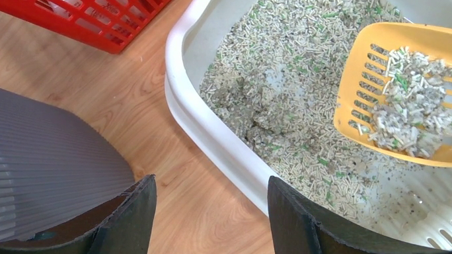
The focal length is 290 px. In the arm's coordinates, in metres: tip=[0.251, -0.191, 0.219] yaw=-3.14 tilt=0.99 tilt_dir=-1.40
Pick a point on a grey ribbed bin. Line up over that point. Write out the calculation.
Grey ribbed bin: at (26, 168)
Going straight down, the gripper lands at: (239, 176)
Gap right in the image: about -0.149 m
Gap up in the image: about 0.004 m
Image right, in the arm's axes = (cos(yaw), sin(yaw)) = (cos(-3.14), sin(-3.14)) = (-1.000, -0.002)
Image up, in the arm's axes = (-sin(yaw), cos(yaw)) = (0.002, -1.000)
Move = gap right * image right + gap up * image up = -0.149 * (-1.000, -0.002) + 0.004 * (0.002, -1.000) = (0.149, -0.004) m
Goal = tip + move = (0.251, -0.191) + (0.149, -0.004) = (0.400, -0.195) m
Distance to move = sqrt(0.149^2 + (-0.004)^2) = 0.149 m
Lined up before moving (within 0.02 m)? 0.149 >= 0.02, so no
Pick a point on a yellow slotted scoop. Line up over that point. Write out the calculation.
Yellow slotted scoop: at (451, 45)
Going straight down, the gripper lands at: (239, 176)
Gap right in the image: about 0.162 m
Gap up in the image: about 0.103 m
Image right, in the arm's axes = (cos(yaw), sin(yaw)) = (cos(-3.14), sin(-3.14)) = (-1.000, -0.002)
Image up, in the arm's axes = (-sin(yaw), cos(yaw)) = (0.002, -1.000)
Move = gap right * image right + gap up * image up = 0.162 * (-1.000, -0.002) + 0.103 * (0.002, -1.000) = (-0.162, -0.103) m
Goal = tip + move = (0.251, -0.191) + (-0.162, -0.103) = (0.089, -0.294) m
Distance to move = sqrt((-0.162)^2 + (-0.103)^2) = 0.192 m
Lined up before moving (within 0.02 m)? 0.192 >= 0.02, so no
